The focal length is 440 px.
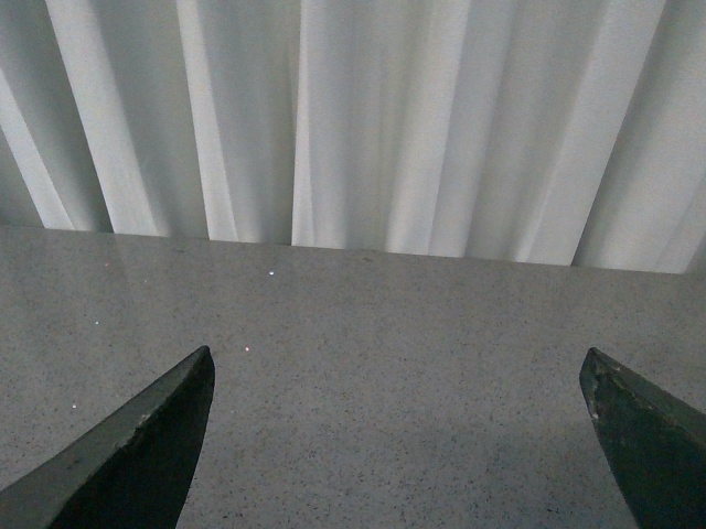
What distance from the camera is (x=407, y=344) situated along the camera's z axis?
498mm

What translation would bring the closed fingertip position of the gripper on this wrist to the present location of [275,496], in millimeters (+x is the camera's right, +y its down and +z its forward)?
(-69, 155, 240)

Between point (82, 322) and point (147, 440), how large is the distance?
1.723 feet

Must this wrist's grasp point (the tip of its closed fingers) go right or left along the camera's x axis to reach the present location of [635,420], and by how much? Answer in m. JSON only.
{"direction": "right", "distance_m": 0.044}

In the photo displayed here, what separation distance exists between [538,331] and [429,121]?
292mm

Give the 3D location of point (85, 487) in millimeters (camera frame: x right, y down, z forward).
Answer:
(-37, 30, 60)

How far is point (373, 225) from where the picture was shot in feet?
2.246

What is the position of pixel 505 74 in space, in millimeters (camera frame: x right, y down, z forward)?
(190, -244, 541)

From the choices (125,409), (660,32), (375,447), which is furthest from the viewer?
(660,32)

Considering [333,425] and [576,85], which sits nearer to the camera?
[333,425]

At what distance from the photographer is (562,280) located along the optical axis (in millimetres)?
624

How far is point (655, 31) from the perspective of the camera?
0.512 metres

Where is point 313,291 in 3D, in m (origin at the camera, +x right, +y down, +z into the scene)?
(-0.051, 0.027, 0.581)

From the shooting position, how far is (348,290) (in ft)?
1.923

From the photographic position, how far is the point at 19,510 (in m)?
0.057

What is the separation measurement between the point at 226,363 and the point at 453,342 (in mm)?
253

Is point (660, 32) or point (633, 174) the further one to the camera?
point (633, 174)

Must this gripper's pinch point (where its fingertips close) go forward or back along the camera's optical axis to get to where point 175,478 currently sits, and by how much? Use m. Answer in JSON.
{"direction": "back", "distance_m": 0.019}

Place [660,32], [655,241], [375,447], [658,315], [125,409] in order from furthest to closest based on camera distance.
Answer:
[655,241]
[658,315]
[660,32]
[375,447]
[125,409]

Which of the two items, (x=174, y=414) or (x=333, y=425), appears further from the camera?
(x=333, y=425)

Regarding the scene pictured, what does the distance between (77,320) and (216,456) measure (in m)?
0.272

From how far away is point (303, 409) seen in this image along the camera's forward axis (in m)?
0.416

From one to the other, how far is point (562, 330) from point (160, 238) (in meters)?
0.590

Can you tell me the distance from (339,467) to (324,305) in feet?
0.745

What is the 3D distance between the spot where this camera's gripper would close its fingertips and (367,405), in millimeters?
337

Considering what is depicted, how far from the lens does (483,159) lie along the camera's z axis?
0.596 meters

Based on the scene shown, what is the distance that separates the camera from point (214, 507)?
0.334 m
